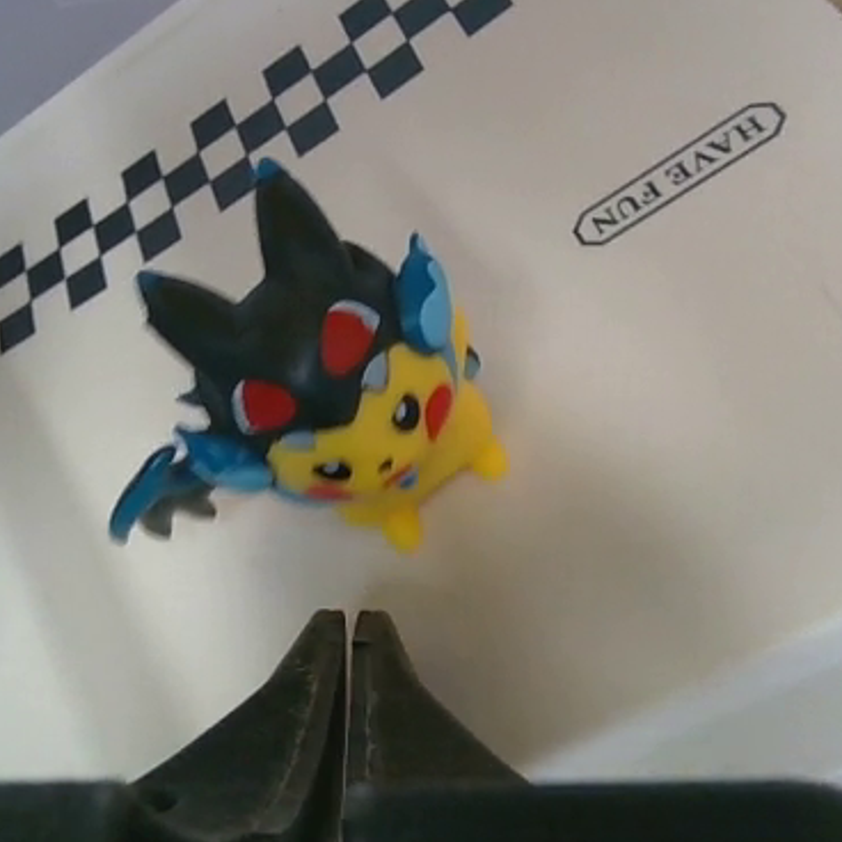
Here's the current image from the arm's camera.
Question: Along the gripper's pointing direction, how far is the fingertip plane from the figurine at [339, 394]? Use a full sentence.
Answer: In the gripper's forward direction, the gap from the tips to the figurine at [339, 394] measures 0.009 m.

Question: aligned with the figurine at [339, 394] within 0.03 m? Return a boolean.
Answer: false

